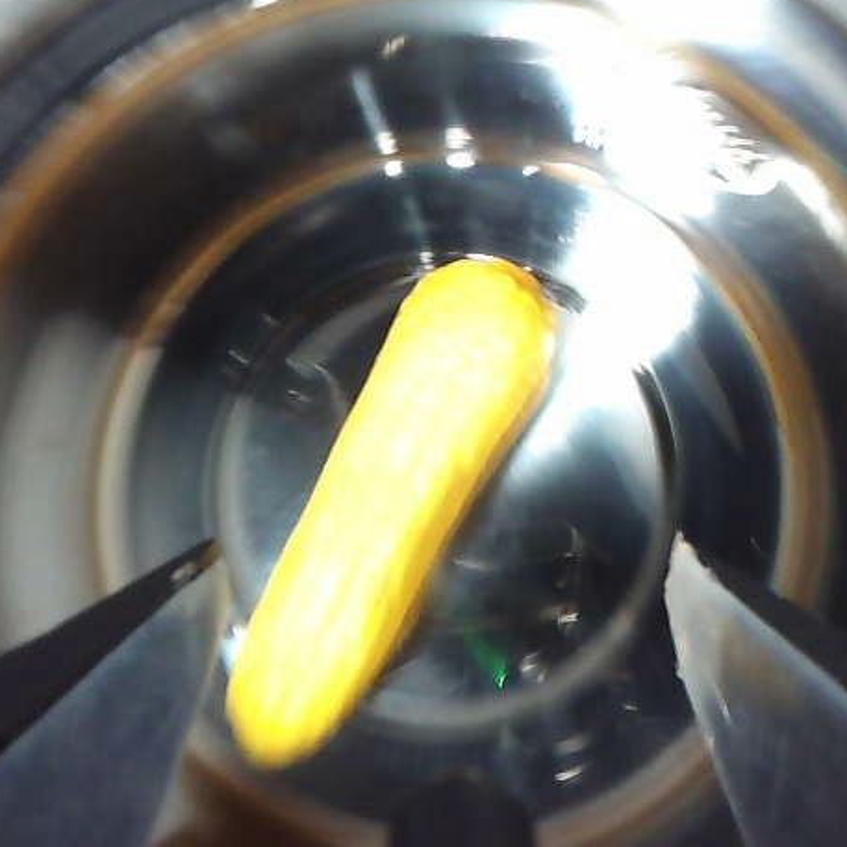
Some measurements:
distance, fingertips to the corn at (453,391): 7 centimetres
